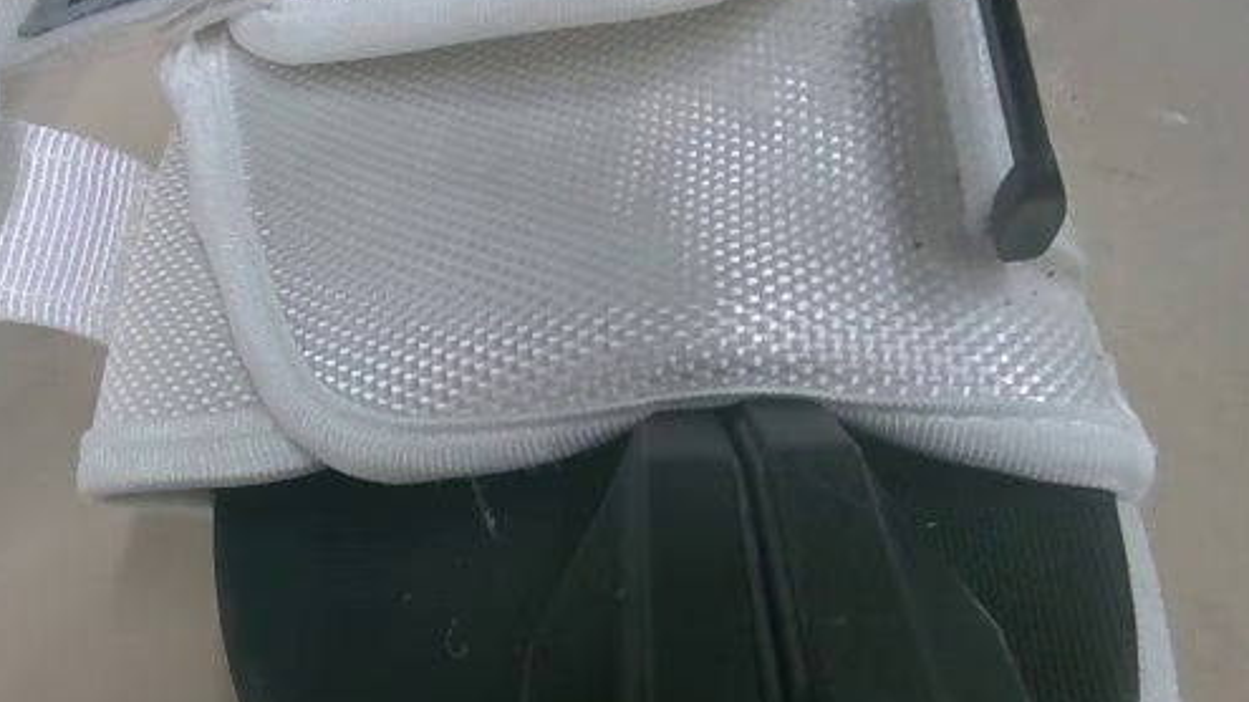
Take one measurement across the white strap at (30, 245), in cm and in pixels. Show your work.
Physical span ≈ 2.4 cm
Edge pixels: (10, 320), (61, 132)
Apparent span = √((61 − 10)² + (320 − 132)²) = 195 px
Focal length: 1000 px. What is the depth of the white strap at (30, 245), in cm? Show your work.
Depth = focal length × physical span ÷ apparent span = 1000 × 2.4 ÷ 195 = 12.3 cm
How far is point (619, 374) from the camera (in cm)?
9.0
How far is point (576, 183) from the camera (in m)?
0.10
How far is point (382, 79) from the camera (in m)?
0.12
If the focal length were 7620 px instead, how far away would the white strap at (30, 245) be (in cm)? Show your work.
Depth = focal length × physical span ÷ apparent span = 7620 × 2.4 ÷ 195 = 93.8 cm
